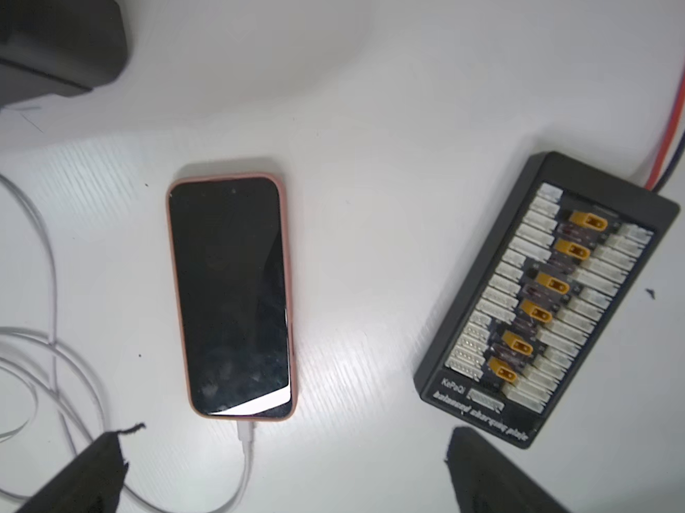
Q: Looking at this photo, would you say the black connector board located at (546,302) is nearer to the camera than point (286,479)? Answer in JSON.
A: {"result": true}
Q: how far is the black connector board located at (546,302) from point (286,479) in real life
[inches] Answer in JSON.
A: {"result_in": 7.6}
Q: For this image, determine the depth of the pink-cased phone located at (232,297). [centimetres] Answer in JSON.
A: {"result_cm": 21.1}
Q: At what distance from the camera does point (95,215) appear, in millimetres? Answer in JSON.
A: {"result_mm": 209}
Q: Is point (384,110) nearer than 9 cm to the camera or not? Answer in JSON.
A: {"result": false}
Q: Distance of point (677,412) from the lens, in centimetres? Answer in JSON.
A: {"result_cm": 24.1}
